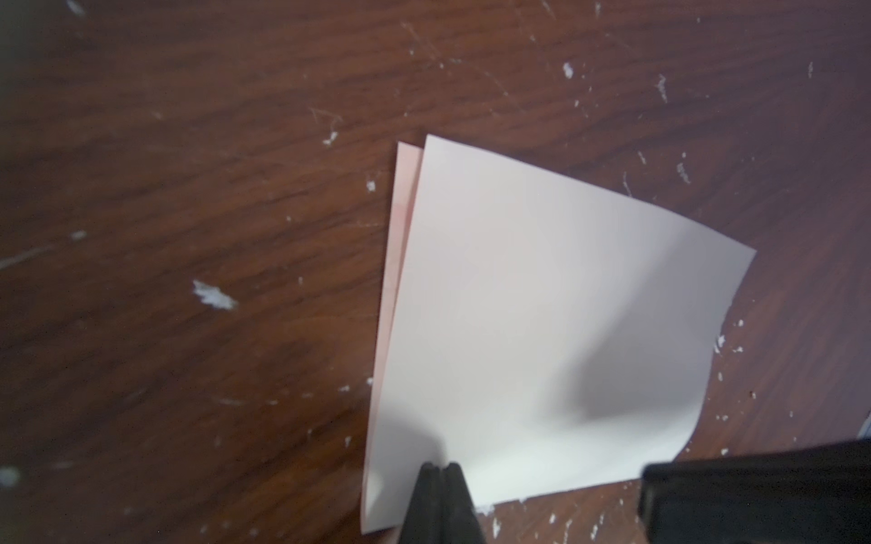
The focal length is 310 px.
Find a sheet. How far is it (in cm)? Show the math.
Position in the image: (564, 297)
Edge pixels: (503, 501), (593, 186)
Size in the image = sqrt((593 - 503)^2 + (501 - 186)^2) = 328 px
True size ≈ 11.1 cm
Distance = focal length * true size / size in the image = 310 * 11.1 / 328 = 10.5 cm
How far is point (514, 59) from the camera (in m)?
0.100
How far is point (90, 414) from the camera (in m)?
0.063
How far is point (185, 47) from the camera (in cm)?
6.5
